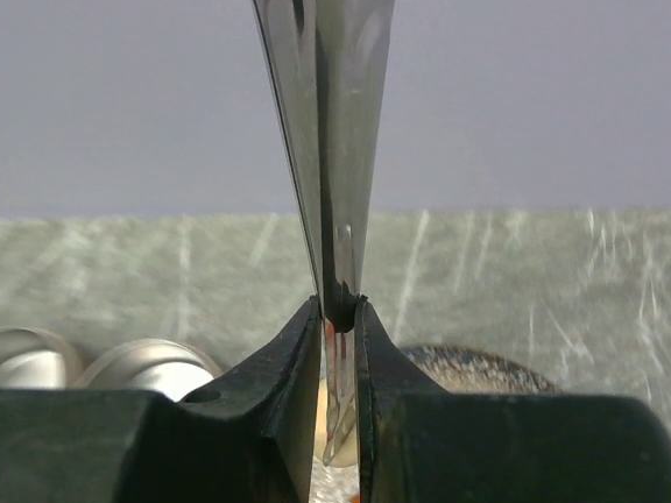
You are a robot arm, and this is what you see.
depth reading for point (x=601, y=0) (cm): 27
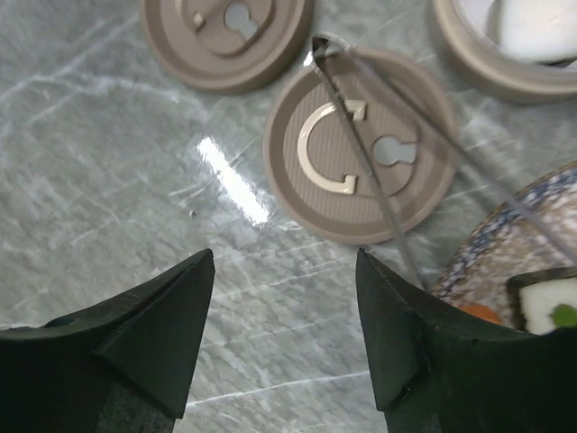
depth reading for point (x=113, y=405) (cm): 7
